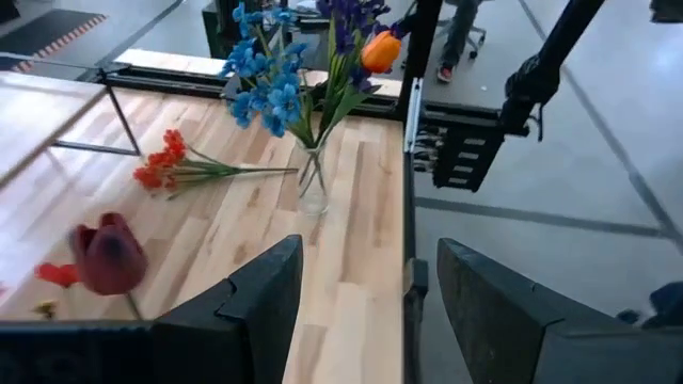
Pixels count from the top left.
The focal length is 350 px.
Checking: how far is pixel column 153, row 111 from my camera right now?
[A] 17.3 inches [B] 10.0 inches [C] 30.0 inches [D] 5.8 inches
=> C
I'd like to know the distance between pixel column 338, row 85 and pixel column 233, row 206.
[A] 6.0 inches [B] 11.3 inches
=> B
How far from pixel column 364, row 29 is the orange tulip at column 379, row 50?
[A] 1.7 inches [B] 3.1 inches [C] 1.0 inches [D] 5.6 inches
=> A
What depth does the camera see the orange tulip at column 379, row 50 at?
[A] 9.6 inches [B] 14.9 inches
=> B
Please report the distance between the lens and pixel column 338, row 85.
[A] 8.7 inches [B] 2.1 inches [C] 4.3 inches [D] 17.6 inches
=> D
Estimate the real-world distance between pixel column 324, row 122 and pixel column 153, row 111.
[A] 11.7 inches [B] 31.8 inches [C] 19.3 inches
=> C
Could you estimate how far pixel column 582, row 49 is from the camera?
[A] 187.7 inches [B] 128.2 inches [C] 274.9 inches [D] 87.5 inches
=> B
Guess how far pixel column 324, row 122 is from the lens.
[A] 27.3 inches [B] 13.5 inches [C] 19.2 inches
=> C
